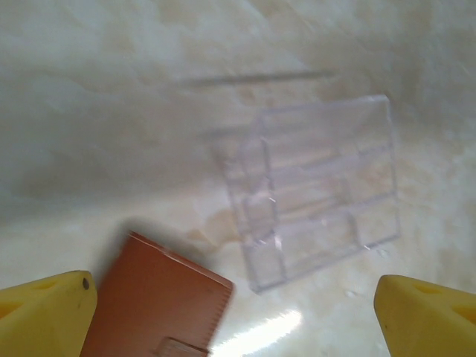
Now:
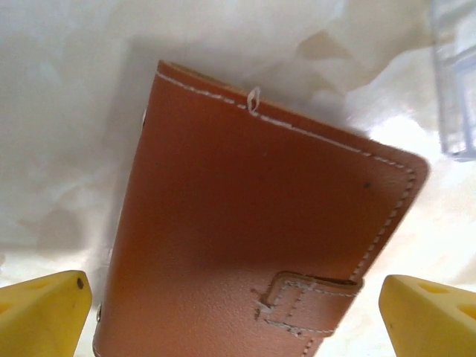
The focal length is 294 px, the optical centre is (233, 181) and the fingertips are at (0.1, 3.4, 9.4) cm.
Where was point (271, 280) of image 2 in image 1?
[159, 343]
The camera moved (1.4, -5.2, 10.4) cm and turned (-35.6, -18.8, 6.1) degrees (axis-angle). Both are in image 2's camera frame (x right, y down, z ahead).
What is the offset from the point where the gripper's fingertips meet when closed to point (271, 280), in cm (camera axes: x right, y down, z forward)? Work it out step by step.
In image 1: (159, 343)
Lens distortion: small
With the camera's turn undone = (159, 343) rotated by (35.6, 18.8, -6.1) degrees = (269, 145)
Disparity in y = 145 − 280 = -135 px
Pixels from centre = 145 − 181 = -36 px
Depth = (focal length × move down − pixels from centre × move ahead) / disparity = (294 × (-5.2) − (-36) × 10.4) / (-135) = (-1528.8 − (-374.4)) / (-135) = -1154.4 / (-135) = 8.6 cm
Right of the camera = (x − centre x) × depth / focal length = (271 − 233) × 8.6 / 294 = 1.1 cm
Down from the camera = (y − centre y) × depth / focal length = (280 − 181) × 8.6 / 294 = 2.9 cm
From the fingertips = (right, down, depth) − fingertips = (1.1, 2.9, 8.6) − (0.1, 3.4, 9.4) = (1.0, -0.5, -0.8) cm
Would the fingertips close on that exact spot? yes
